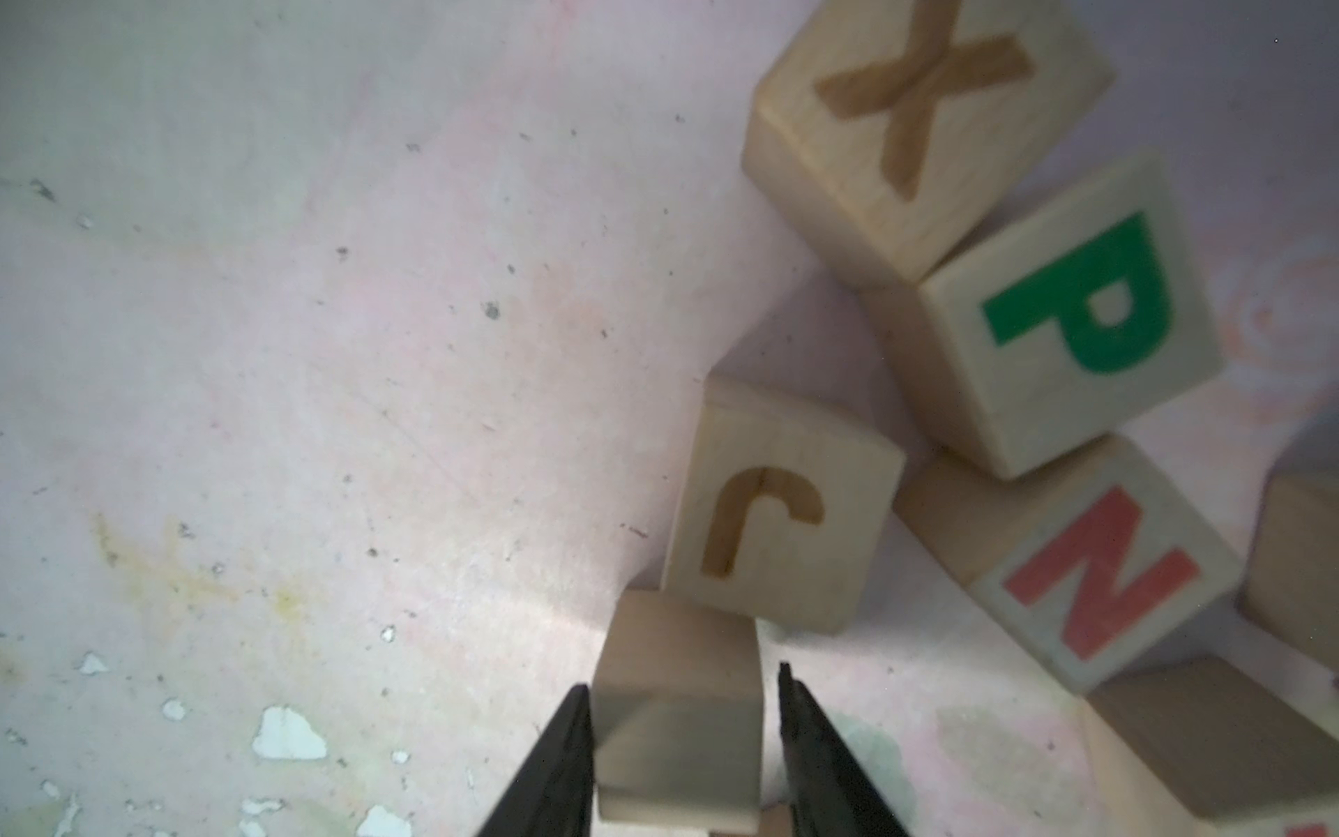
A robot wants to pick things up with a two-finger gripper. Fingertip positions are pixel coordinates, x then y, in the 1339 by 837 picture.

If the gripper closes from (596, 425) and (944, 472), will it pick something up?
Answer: No

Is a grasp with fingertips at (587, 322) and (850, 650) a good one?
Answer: Yes

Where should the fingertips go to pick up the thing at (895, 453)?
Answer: [[680, 612], [769, 280]]

